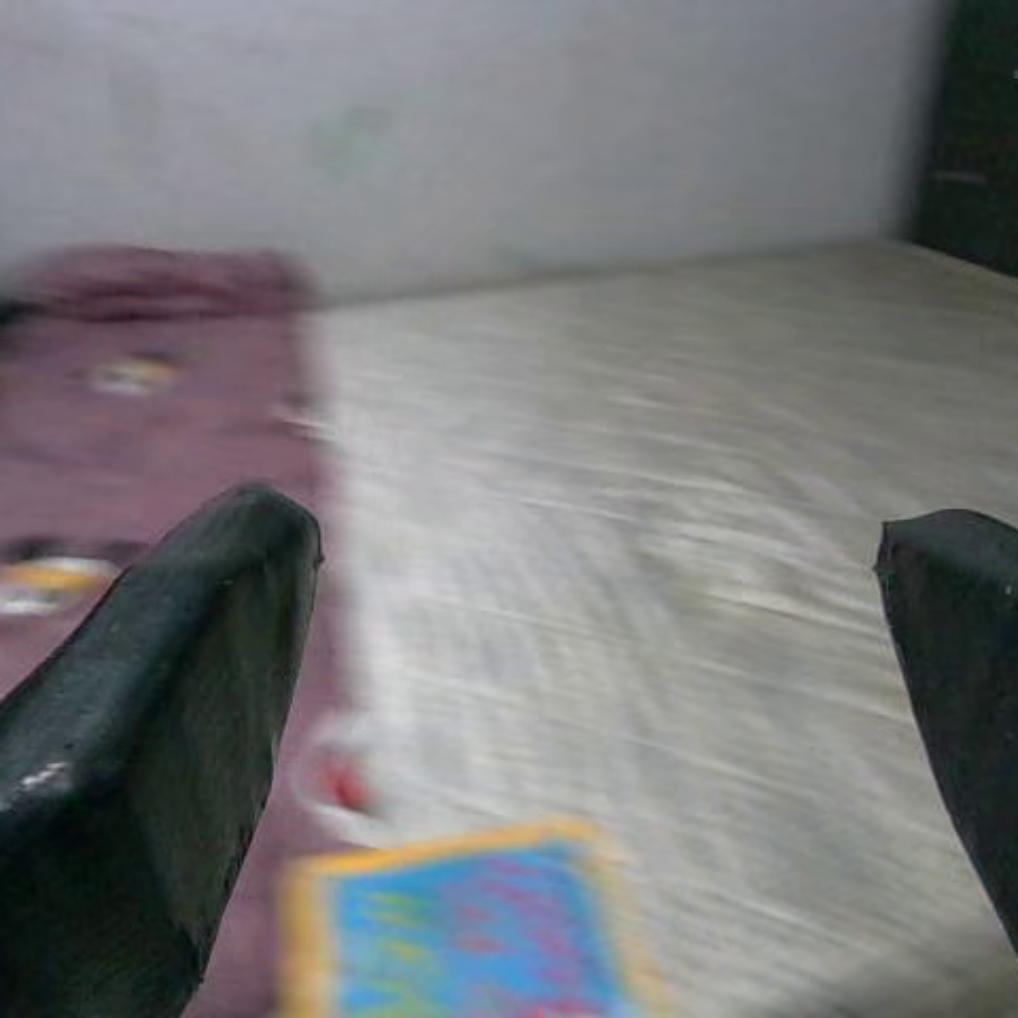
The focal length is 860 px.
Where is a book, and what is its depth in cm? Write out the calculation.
Pixel: (465, 934)
Opposite edges: (281, 919), (618, 919)
Apparent size = 618 − 281 = 337 px
Real size ≈ 18.8 cm
Depth = focal length × real size / apparent size = 860 × 18.8 / 337 = 48.0 cm
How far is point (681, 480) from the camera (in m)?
0.92
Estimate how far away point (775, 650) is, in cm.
68.3
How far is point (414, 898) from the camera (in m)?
0.49
